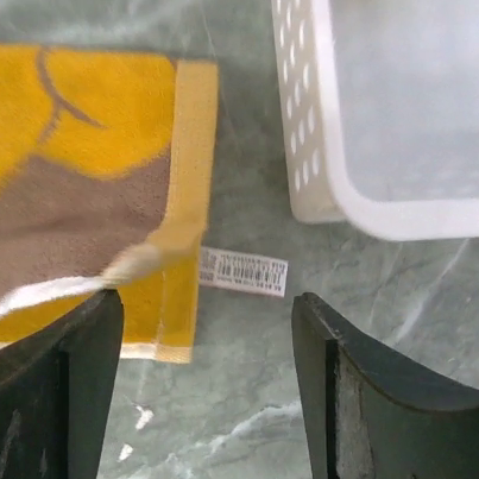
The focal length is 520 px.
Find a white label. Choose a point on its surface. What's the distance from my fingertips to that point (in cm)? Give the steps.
Where the fingertips would meet: at (206, 305), depth ≈ 14.9 cm
White label: at (243, 271), depth ≈ 22.1 cm
Forward = object depth - fingertip depth = 22.1 - 14.9 = 7.2 cm
Right of the fingertips ≈ 1.3 cm
Down from the fingertips ≈ -0.5 cm
Distance = sqrt(forward^2 + right^2 + down^2) = sqrt(7.2^2 + 1.3^2 + (-0.5)^2) = 7.3 cm
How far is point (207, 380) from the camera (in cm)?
21.5
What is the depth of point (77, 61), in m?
0.208
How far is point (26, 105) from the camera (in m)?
0.205
